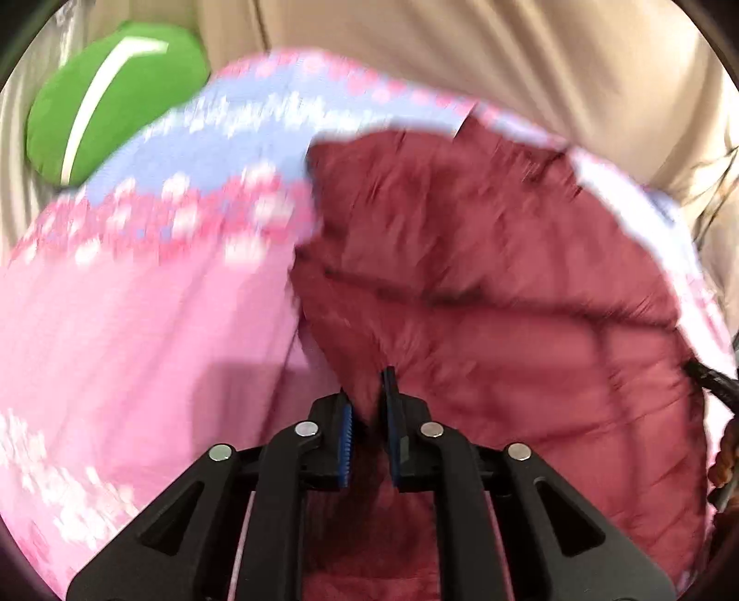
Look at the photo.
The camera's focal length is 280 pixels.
the point at (327,244) range from camera = 17 centimetres
sensor-to-point at (133,358) distance = 16 centimetres
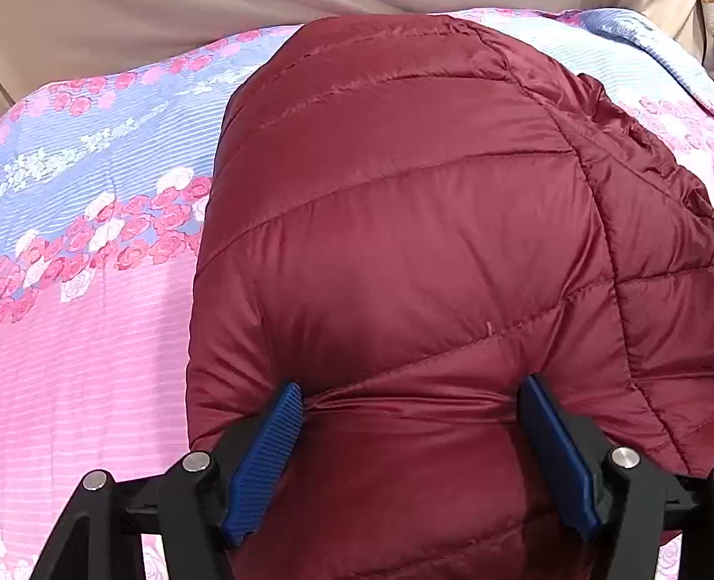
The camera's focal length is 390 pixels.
the point at (411,84) range from camera = 15 centimetres
sensor-to-point at (264,103) distance = 17 centimetres
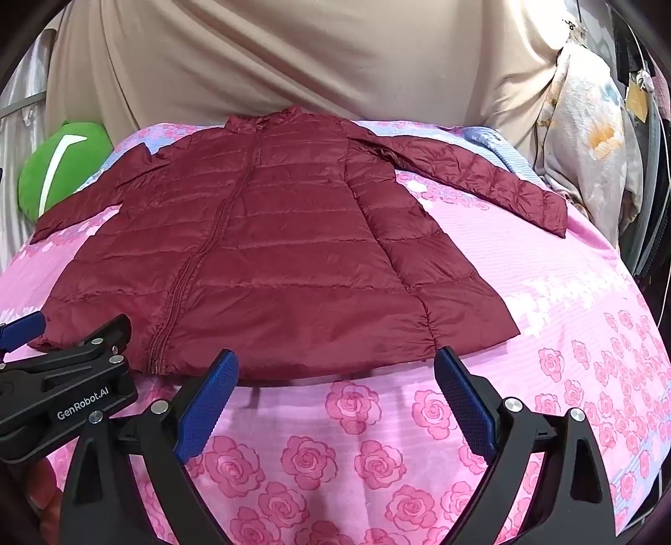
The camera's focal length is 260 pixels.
the point at (219,165) range from camera = 40 centimetres
sensor-to-point at (505,247) distance = 29 centimetres
